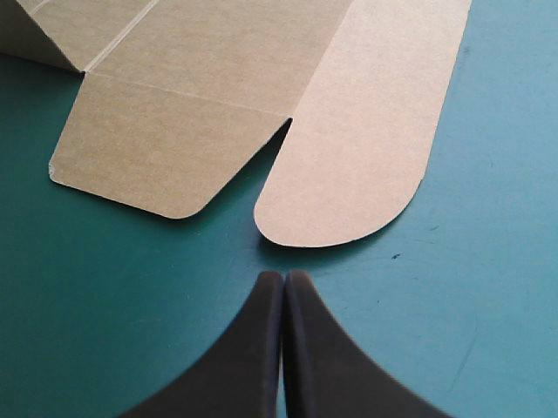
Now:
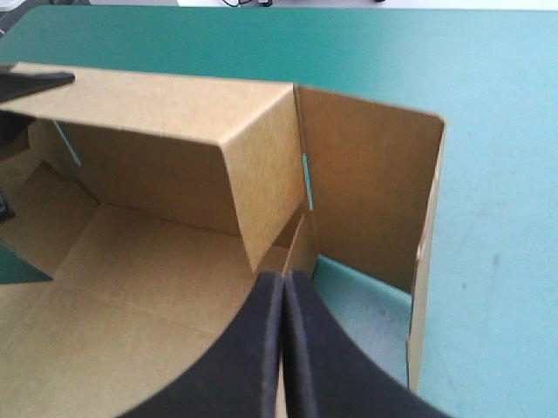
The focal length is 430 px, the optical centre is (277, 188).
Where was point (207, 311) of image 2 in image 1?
[152, 74]
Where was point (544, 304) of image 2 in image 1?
[507, 83]
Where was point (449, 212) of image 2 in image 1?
[420, 12]
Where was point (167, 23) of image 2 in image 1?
out of view
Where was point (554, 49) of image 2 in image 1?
out of view
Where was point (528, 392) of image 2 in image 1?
[490, 146]
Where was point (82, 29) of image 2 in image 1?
out of view
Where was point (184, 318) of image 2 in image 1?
[123, 79]
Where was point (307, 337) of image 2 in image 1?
on the gripper
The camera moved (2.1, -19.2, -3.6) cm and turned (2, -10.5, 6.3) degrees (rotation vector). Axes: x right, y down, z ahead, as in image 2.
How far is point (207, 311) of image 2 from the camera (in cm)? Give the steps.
Same point in image 1: (152, 74)
Lens distortion: small
With the camera's turn undone = (152, 74) rotated by (-2, 10.5, -6.3) degrees = (224, 103)
Shift in y = 103 - 311 = -208 px
Pixels from centre = 103 - 188 = -85 px
Depth = (focal length · move down - pixels from centre · move ahead) / shift = (430 · (-19.2) - (-85) · (-3.6)) / (-208) = (-8256 - 306) / (-208) = -8562 / (-208) = 41.2 cm
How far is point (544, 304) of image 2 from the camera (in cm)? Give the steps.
Same point in image 1: (507, 83)
Lens distortion: small
With the camera's turn undone = (507, 83) rotated by (-2, 10.5, -6.3) degrees = (603, 55)
Shift in y = 55 - 304 = -249 px
Pixels from centre = 55 - 188 = -133 px
Depth = (focal length · move down - pixels from centre · move ahead) / shift = (430 · (-19.2) - (-133) · (-3.6)) / (-249) = (-8256 - 478.8) / (-249) = -8734.8 / (-249) = 35.1 cm
